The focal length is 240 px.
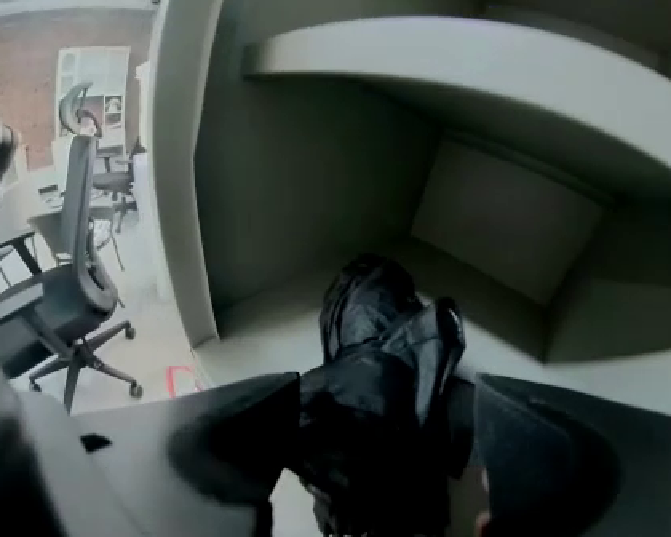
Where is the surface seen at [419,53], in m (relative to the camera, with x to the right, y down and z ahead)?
(0.023, -0.067, 0.056)

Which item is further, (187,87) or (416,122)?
(416,122)

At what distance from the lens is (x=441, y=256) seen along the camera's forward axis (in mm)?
401

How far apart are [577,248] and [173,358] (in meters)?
1.151

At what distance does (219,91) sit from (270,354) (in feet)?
0.623

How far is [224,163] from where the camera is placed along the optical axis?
15.5 cm

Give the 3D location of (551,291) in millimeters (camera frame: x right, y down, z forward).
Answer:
(350, 42, 296)

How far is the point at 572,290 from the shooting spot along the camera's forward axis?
22.8 cm

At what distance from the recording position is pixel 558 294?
274mm

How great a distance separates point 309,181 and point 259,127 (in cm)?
7.0

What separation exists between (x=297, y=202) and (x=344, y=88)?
4.30 inches

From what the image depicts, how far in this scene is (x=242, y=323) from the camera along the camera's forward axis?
0.700 ft

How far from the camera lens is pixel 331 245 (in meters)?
0.291

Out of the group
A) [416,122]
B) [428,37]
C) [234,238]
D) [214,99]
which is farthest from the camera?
[416,122]

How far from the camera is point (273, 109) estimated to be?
15.5cm

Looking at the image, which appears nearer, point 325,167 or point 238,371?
point 238,371

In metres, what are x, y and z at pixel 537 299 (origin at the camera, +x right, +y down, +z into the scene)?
(0.337, 0.057, 0.316)

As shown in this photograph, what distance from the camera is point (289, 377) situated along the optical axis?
3.57 inches

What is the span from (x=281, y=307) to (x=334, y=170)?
144 millimetres

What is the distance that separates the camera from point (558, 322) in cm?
23.0

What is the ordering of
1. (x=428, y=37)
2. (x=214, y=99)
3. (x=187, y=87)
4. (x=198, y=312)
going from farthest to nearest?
1. (x=198, y=312)
2. (x=214, y=99)
3. (x=187, y=87)
4. (x=428, y=37)

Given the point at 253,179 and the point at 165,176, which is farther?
the point at 253,179

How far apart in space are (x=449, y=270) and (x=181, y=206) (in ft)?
1.207
